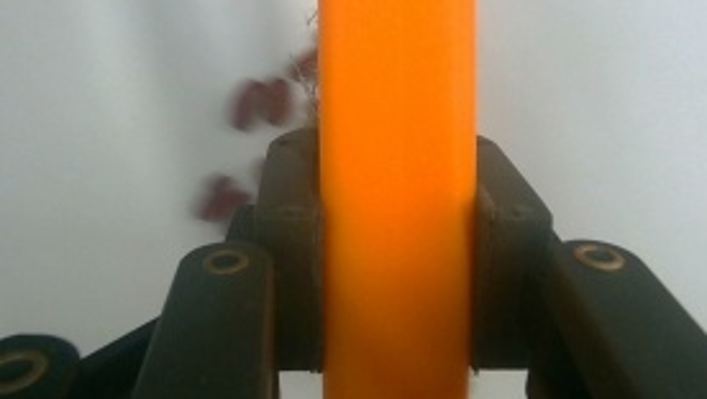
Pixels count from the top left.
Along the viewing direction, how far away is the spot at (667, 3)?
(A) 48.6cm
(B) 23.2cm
(B) 23.2cm
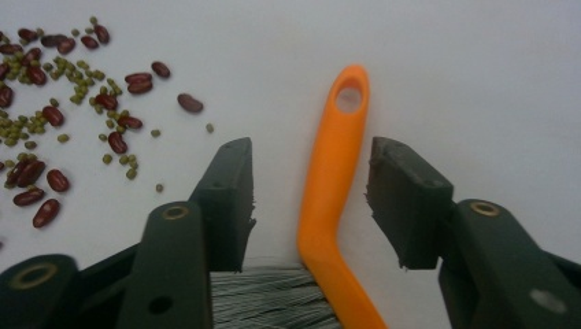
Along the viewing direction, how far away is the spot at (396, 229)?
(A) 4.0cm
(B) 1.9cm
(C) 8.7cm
(C) 8.7cm
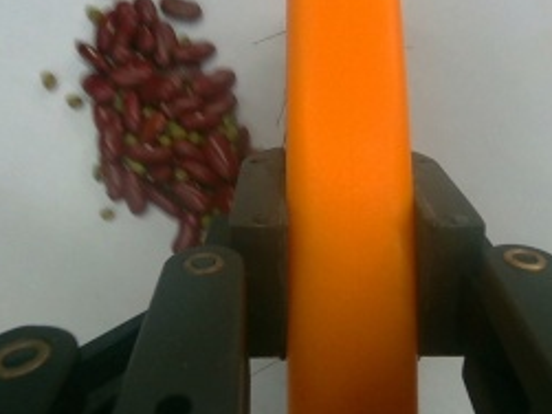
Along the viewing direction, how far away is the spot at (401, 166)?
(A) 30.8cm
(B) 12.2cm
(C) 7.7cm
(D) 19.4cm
(C) 7.7cm
